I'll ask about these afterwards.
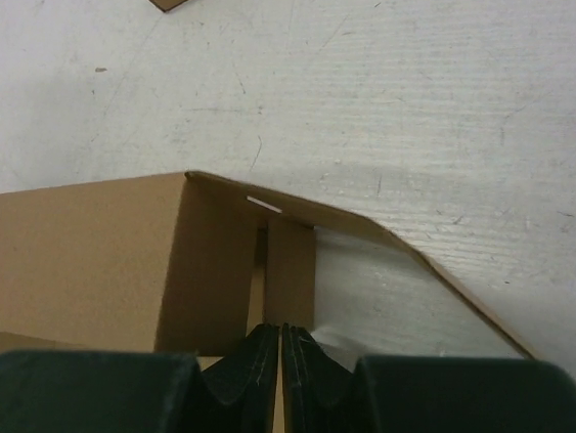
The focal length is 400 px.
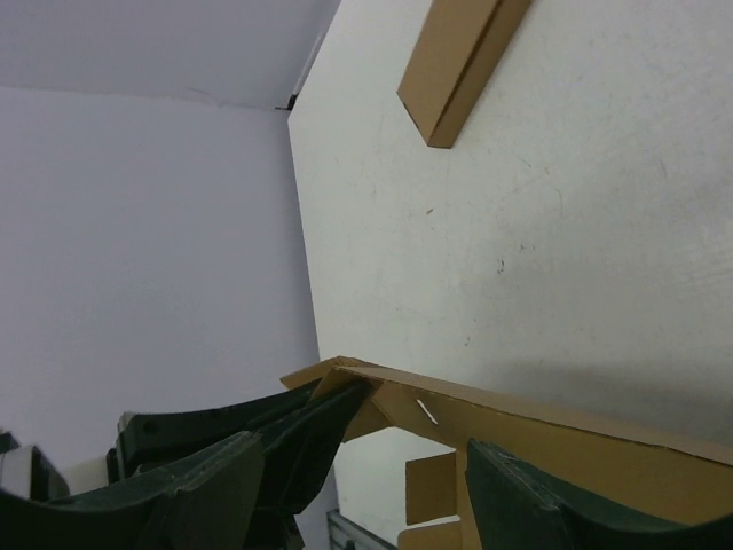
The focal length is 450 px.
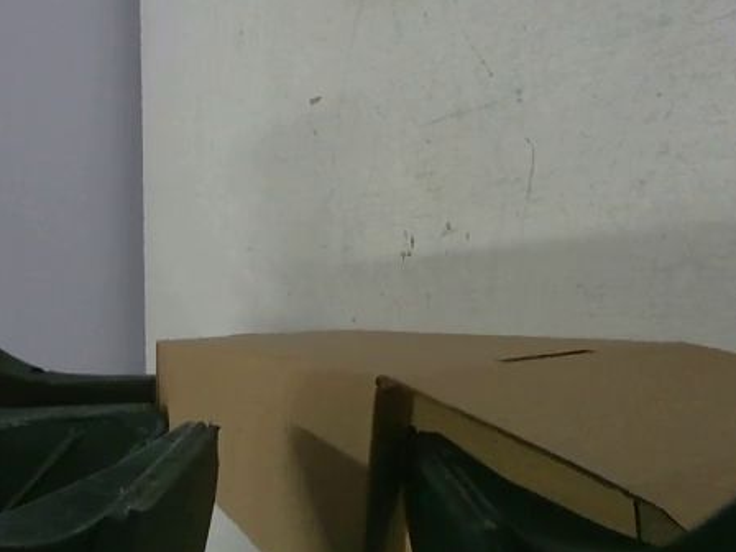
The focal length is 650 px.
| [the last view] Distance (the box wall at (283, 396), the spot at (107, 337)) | 60.6 centimetres |
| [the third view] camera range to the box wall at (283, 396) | 15.5 centimetres |
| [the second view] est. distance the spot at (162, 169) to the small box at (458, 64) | 57.8 centimetres |
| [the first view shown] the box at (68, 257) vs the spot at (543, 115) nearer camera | The box at (68, 257) |
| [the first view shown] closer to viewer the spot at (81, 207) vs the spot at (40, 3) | The spot at (81, 207) |
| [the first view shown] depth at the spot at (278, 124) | 21.1 centimetres |
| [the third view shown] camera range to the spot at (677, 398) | 12.7 centimetres |
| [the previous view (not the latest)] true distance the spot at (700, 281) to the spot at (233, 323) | 65.9 centimetres |
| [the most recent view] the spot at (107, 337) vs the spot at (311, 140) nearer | The spot at (311, 140) |
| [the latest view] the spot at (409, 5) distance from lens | 26.3 centimetres |
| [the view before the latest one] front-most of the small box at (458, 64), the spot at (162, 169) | The small box at (458, 64) |
